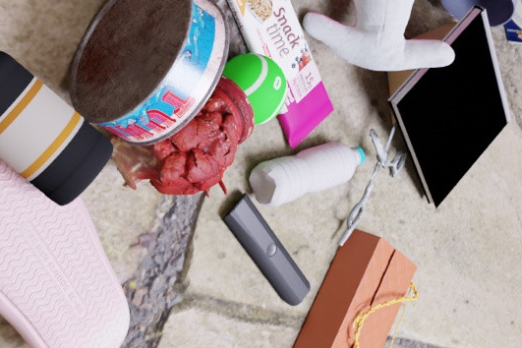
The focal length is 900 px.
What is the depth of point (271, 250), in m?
0.88
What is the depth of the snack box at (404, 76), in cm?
102.3
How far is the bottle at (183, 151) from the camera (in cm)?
76.0
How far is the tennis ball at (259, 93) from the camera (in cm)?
81.7
